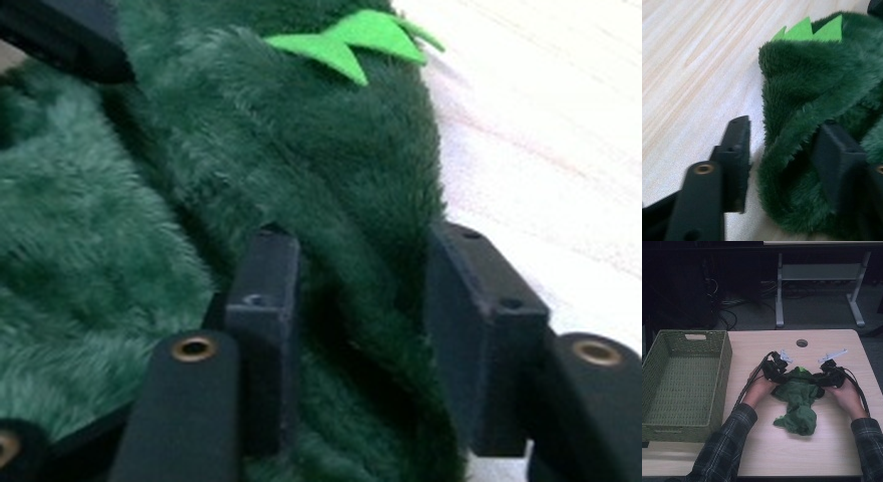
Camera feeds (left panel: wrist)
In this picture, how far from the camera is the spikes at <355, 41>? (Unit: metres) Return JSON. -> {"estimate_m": 0.094}
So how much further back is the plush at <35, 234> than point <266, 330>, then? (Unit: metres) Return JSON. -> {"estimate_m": 0.021}
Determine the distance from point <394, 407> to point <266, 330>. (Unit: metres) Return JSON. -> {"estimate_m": 0.030}
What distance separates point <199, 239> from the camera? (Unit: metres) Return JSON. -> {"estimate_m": 0.093}
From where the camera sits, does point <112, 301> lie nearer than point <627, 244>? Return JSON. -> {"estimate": true}
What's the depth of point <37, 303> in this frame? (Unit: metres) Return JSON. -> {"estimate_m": 0.086}
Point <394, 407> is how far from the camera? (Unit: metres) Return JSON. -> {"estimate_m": 0.085}
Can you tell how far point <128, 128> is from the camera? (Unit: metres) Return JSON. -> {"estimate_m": 0.103}
